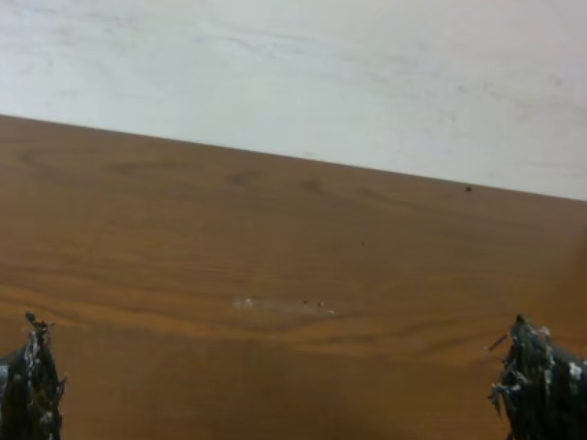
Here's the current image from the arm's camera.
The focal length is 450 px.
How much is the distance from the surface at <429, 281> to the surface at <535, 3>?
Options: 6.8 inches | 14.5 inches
14.5 inches

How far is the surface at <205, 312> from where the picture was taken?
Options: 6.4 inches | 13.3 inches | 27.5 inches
13.3 inches

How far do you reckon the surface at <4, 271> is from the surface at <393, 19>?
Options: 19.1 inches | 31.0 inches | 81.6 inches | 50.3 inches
19.1 inches

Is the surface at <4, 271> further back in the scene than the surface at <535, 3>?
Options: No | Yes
No

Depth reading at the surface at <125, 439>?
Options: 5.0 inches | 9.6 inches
9.6 inches

